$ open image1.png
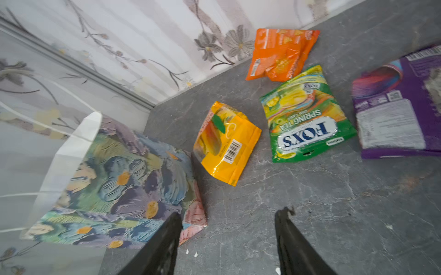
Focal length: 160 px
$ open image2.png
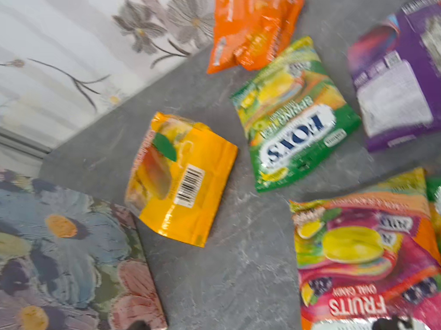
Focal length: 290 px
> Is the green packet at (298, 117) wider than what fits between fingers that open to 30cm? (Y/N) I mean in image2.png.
N
